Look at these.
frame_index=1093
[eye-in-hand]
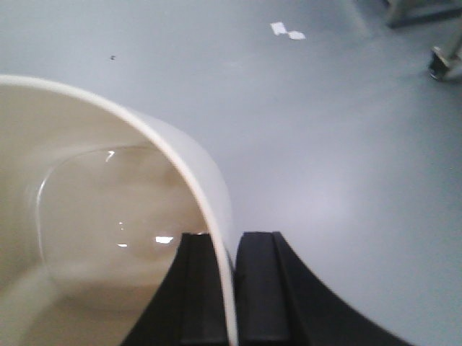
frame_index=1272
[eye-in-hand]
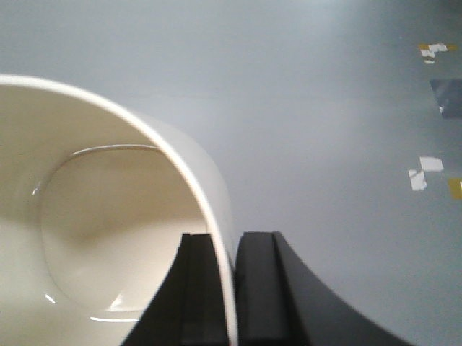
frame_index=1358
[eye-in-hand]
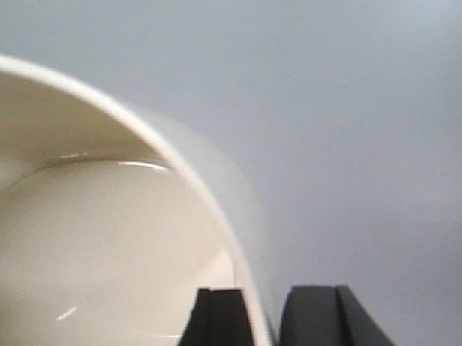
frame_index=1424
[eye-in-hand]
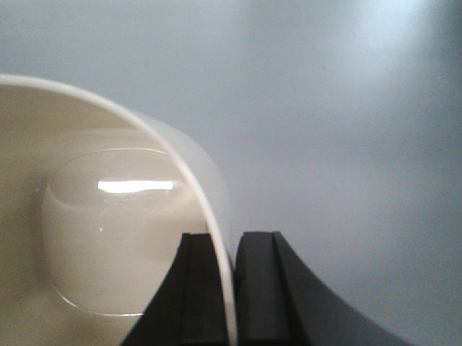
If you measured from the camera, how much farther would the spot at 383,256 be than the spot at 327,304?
34.8 inches.
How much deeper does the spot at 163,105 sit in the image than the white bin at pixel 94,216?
40.9 inches.
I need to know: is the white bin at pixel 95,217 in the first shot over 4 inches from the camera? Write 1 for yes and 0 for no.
1
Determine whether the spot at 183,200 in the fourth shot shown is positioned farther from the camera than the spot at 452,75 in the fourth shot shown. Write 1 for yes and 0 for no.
0
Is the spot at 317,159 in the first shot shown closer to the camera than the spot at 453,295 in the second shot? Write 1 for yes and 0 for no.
0
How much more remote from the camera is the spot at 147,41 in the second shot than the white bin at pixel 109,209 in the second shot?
58.4 inches.
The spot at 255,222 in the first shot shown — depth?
47.9 inches.
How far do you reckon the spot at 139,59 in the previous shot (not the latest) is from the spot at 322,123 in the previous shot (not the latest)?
18.6 inches.
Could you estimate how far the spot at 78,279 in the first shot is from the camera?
8.9 inches.
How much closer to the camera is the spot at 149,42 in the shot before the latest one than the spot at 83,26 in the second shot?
14.8 inches.
